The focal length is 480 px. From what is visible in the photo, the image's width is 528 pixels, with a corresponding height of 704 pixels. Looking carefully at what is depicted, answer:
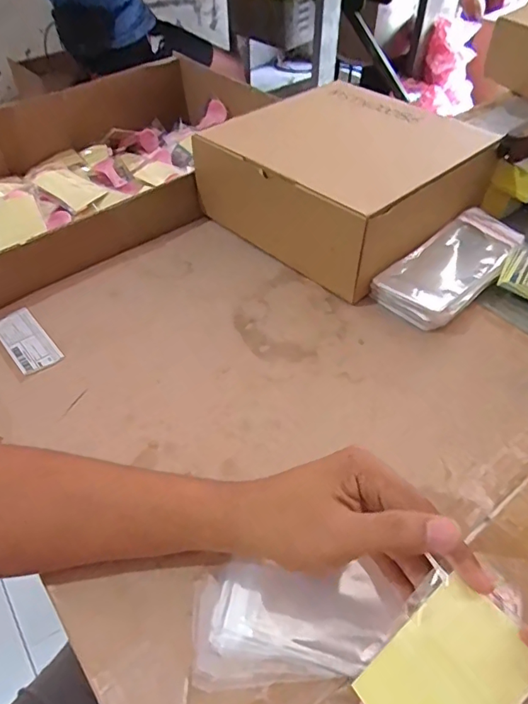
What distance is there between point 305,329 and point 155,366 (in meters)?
0.149

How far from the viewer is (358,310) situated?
0.498 m

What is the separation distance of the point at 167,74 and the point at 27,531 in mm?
816

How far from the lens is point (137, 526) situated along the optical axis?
0.994 ft

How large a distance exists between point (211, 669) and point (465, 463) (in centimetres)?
23.5

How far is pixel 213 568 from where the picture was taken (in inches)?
13.32

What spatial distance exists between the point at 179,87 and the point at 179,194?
447 mm

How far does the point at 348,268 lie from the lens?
1.539ft

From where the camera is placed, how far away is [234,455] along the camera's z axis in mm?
390

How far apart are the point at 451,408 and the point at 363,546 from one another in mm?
205

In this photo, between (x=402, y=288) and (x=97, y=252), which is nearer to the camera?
(x=402, y=288)

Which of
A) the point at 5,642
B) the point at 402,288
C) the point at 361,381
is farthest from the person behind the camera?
the point at 5,642

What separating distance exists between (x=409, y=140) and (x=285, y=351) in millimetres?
319

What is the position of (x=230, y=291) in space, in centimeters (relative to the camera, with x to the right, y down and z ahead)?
(-3.6, -6.5, 51.7)

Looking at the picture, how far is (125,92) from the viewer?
2.729 ft

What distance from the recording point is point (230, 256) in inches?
22.47

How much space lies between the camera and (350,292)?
491 mm

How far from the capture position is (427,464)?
1.243 ft

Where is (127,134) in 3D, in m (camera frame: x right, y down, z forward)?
(-0.238, -0.380, 0.841)

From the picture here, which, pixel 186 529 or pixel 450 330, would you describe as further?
pixel 450 330

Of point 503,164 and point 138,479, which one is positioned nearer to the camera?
point 138,479

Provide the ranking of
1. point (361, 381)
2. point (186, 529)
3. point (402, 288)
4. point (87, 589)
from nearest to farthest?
1. point (186, 529)
2. point (87, 589)
3. point (361, 381)
4. point (402, 288)

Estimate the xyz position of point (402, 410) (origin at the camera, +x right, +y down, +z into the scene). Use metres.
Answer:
(0.120, 0.051, 0.419)
